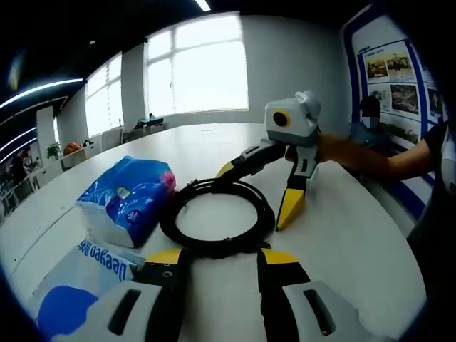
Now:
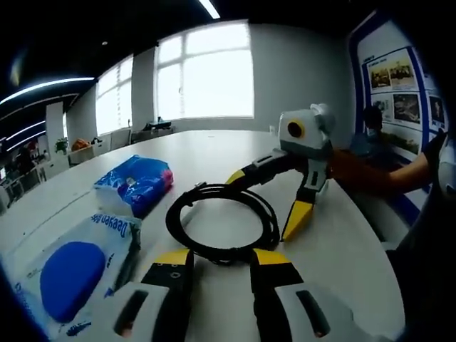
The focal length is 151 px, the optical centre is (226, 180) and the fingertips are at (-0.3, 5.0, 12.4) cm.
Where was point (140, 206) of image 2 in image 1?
[139, 228]
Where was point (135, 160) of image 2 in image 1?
[126, 163]
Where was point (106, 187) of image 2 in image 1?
[91, 204]
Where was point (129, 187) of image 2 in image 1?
[121, 202]
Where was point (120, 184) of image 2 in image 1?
[108, 199]
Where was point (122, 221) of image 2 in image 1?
[118, 261]
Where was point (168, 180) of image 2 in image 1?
[170, 185]
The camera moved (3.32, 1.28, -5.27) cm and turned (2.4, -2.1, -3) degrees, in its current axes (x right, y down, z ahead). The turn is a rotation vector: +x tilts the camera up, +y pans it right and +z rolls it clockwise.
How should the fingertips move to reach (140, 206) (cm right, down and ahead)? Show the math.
In image 1: (139, 228)
Lens distortion: large, but it has little effect on this depth
With the camera's turn undone = (139, 228) rotated by (-2.4, 2.1, 3) degrees = (143, 230)
Shift in y = 230 − 206 = 24 px
Pixels from centre = 230 − 180 = 50 px
Depth = (focal length × move down − pixels from centre × move ahead) / shift = (151 × 1.28 − 50 × (-5.27)) / 24 = (193.28 − (-263.5)) / 24 = 456.78 / 24 = 19.0 cm
Right of the camera ≈ -12.3 cm
Down from the camera ≈ 3.9 cm
Offset = (right, down, depth) − fingertips = (-12.3, 3.9, 19.0) − (-0.3, 5.0, 12.4) = (-12.0, -1.1, 6.6) cm
Between the fingers? no
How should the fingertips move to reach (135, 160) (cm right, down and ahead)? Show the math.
In image 1: (126, 163)
Lens distortion: too large to triangulate
Depth by eye ≈ 23.3 cm
Right of the camera ≈ -16.3 cm
Down from the camera ≈ -3.5 cm
Offset = (right, down, depth) − fingertips = (-16.3, -3.5, 23.3) − (-0.3, 5.0, 12.4) = (-16.0, -8.5, 10.9) cm
Between the fingers? no
